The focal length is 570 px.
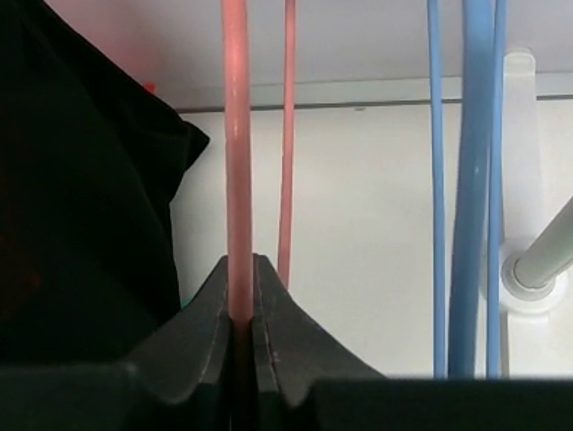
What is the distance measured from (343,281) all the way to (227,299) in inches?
14.55

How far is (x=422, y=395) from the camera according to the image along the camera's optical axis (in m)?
0.034

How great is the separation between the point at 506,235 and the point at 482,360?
97 millimetres

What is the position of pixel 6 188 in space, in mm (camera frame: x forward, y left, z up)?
(248, 127, 12)

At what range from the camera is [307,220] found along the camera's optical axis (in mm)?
492

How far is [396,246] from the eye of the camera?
475 millimetres

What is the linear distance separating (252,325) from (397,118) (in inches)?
16.88

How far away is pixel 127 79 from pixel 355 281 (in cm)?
24.0

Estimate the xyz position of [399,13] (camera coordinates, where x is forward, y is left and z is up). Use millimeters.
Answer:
(423, -83, 150)

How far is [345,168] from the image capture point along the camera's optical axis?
0.500m

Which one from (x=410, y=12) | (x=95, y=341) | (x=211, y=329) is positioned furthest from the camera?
(x=410, y=12)

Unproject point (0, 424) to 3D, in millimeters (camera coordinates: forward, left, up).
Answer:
(31, 16, -12)

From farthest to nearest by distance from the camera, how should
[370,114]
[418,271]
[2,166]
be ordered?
[370,114] → [418,271] → [2,166]

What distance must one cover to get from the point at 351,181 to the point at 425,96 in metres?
0.100

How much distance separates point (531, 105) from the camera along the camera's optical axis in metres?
0.470

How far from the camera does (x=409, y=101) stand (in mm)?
506

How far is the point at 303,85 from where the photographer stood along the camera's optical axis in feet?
1.711

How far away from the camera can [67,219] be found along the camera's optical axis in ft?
0.964

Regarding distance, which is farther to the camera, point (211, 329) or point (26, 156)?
point (26, 156)

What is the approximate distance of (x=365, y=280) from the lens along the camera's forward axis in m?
0.471

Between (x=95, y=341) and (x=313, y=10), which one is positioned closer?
(x=95, y=341)

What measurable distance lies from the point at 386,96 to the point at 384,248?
137 millimetres

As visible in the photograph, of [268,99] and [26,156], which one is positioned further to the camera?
[268,99]
